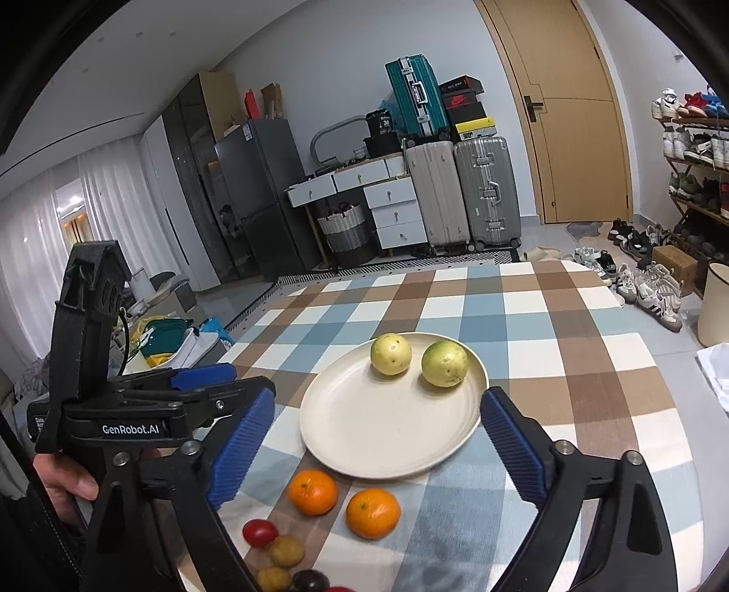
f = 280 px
Q1. How far away from the viewer does the surface at (549, 379) sit?
A. 0.25 m
B. 0.50 m
A1. A

Q2. how far away is the surface at (230, 176) from the surface at (222, 318)
A. 1.98 m
B. 1.30 m
C. 0.85 m
D. 0.56 m
A2. B

Q3. How far does the surface at (284, 112) lie from the point of view of this shot?
A. 2.12 m
B. 3.70 m
A3. A

Q4. For this image, determine the depth of the surface at (252, 120).
A. 1.72 m
B. 3.62 m
A4. A

